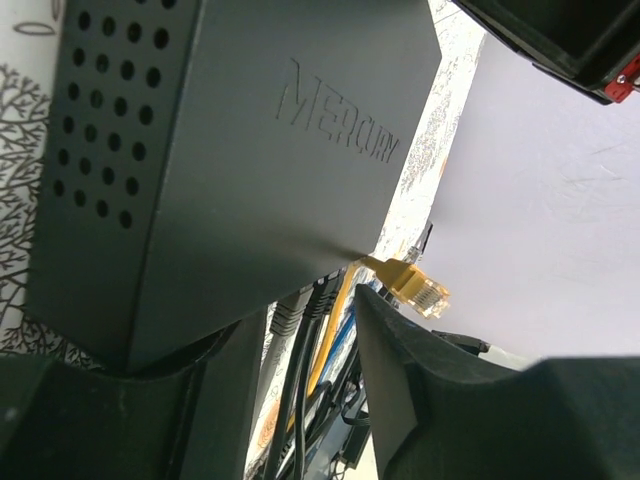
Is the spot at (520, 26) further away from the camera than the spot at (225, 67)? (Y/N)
Y
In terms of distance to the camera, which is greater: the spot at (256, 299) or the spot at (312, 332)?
the spot at (312, 332)
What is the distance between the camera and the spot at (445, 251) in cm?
around 73cm
